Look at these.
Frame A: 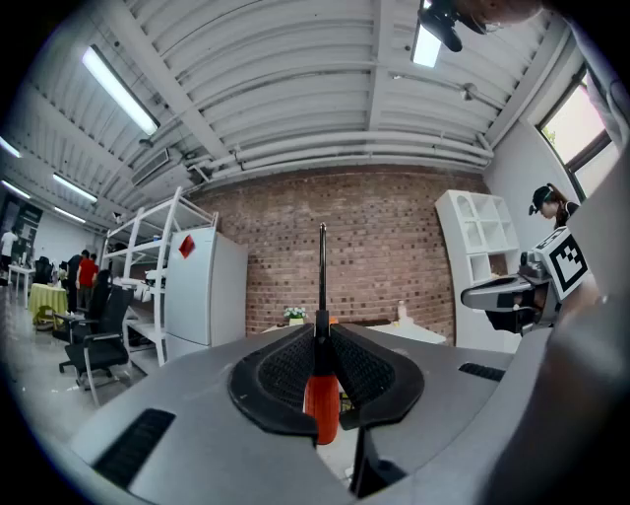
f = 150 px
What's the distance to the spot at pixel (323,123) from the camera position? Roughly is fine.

~146 centimetres

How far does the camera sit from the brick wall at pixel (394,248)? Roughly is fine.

~140 centimetres

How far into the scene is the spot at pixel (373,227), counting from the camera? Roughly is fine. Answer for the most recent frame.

~147 centimetres

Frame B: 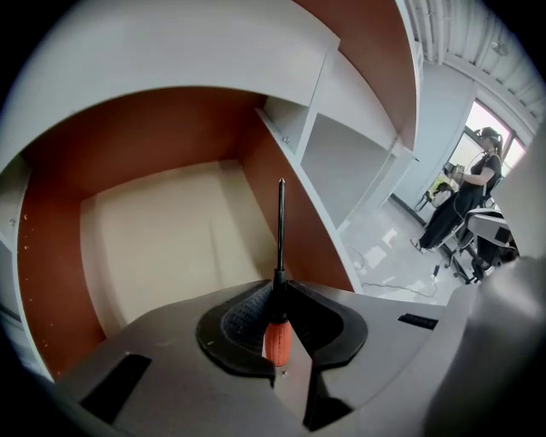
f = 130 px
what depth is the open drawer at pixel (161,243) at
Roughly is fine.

~12 centimetres

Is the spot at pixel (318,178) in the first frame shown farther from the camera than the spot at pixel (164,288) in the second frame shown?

Yes

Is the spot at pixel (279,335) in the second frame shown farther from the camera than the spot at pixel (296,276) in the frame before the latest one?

No

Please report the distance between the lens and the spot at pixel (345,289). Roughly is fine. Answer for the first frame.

~135 centimetres

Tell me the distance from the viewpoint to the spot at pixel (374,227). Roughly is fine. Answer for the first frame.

~147 centimetres

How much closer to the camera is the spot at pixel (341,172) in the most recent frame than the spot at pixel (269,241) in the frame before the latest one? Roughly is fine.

97 centimetres

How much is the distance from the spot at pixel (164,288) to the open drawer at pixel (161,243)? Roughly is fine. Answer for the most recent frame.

~5 centimetres

